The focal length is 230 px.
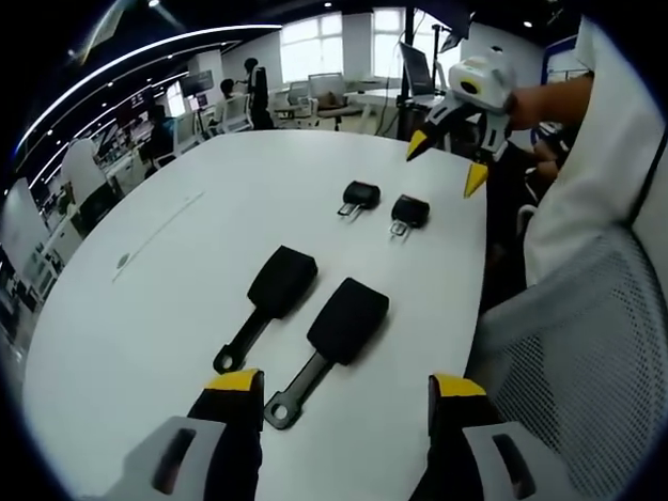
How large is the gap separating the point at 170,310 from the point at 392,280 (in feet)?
0.918

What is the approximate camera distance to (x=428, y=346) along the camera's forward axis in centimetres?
19.4

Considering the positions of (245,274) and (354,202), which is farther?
(354,202)

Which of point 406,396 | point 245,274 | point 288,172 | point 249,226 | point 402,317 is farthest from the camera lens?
point 288,172

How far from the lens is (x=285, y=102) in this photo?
275.8 cm

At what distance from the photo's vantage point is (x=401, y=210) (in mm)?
314

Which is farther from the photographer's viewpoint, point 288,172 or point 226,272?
point 288,172

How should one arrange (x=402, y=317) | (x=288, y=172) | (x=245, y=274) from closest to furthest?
(x=402, y=317)
(x=245, y=274)
(x=288, y=172)

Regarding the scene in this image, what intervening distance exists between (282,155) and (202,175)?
220 millimetres

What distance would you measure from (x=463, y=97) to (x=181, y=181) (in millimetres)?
657

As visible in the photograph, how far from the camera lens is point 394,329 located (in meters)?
0.211

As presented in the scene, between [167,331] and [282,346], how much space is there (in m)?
0.150

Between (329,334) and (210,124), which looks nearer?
(329,334)

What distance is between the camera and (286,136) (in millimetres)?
645

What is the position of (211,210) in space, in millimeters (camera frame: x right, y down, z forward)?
(-228, -76, 372)

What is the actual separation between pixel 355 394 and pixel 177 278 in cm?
27.0

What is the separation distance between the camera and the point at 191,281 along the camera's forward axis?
25.8 cm

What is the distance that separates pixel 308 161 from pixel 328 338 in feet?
1.349

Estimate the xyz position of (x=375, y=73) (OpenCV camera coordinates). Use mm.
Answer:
(643, -2916, 2809)

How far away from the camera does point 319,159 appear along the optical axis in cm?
48.9

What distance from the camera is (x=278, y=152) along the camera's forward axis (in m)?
0.547

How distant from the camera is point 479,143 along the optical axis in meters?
0.217

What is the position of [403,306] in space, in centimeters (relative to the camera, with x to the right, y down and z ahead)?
(7.4, 5.9, 22.9)
